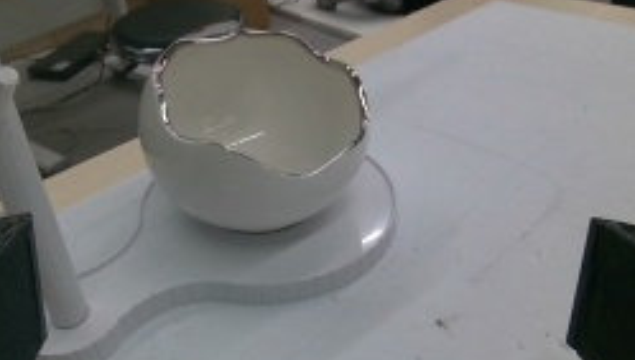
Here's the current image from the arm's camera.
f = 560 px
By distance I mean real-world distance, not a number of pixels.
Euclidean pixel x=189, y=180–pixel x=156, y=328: 0.083 meters
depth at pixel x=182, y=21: 1.310 meters
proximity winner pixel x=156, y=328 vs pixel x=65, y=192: pixel x=156, y=328
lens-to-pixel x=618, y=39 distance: 0.616 meters
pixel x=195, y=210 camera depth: 0.303 meters
